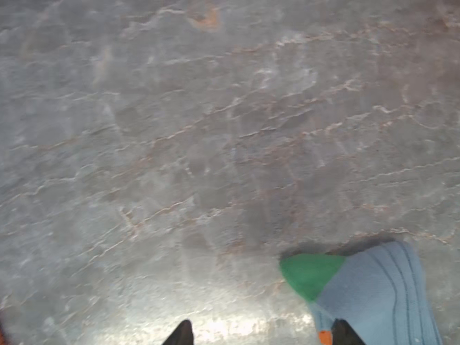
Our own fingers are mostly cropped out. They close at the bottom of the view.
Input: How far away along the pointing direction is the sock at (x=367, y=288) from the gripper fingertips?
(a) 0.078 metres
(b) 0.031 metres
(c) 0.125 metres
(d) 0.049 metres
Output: (d)
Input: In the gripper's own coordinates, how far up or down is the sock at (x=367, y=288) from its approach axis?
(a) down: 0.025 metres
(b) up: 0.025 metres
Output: (a)
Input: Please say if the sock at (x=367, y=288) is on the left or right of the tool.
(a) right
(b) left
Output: (a)
